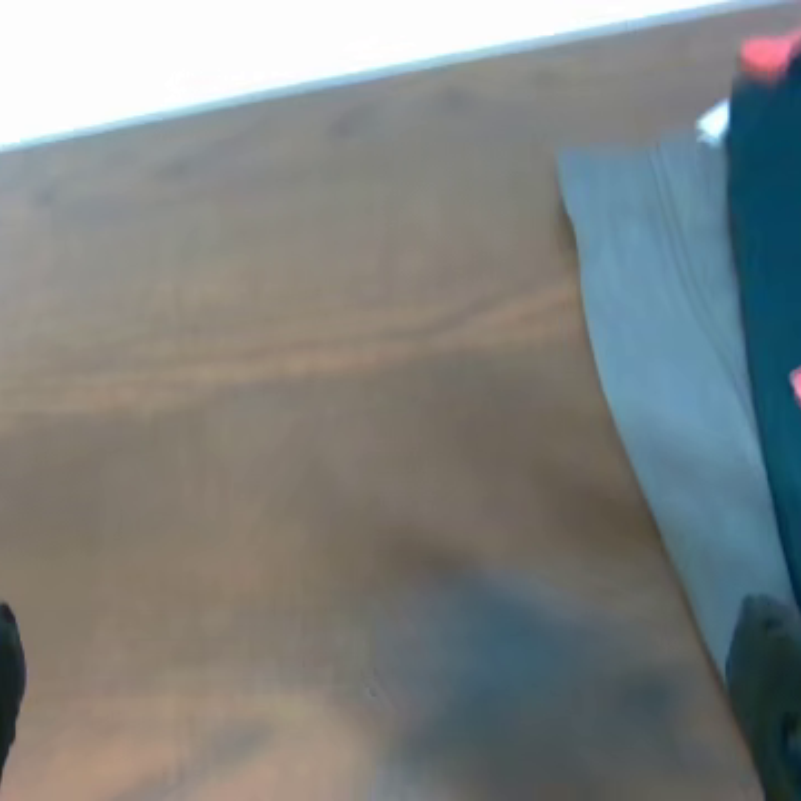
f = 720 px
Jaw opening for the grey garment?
The grey garment is roughly 2.3 inches across.
